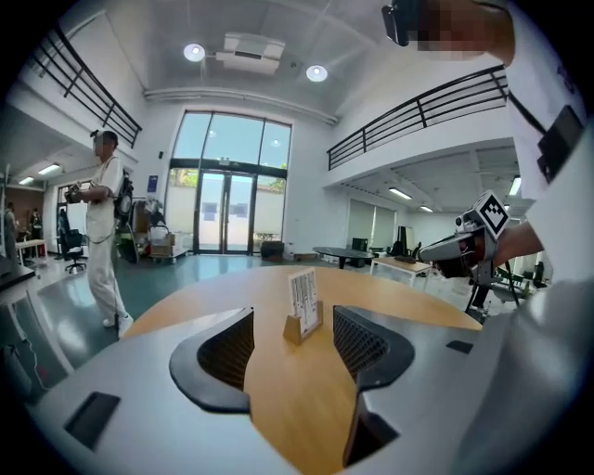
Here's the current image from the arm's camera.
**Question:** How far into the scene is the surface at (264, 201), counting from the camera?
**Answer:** Around 3.72 m.

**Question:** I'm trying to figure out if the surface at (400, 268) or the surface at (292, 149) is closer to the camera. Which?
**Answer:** The surface at (400, 268).

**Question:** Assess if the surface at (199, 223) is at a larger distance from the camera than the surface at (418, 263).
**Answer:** Yes.

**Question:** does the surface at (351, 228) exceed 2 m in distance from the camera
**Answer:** Yes.

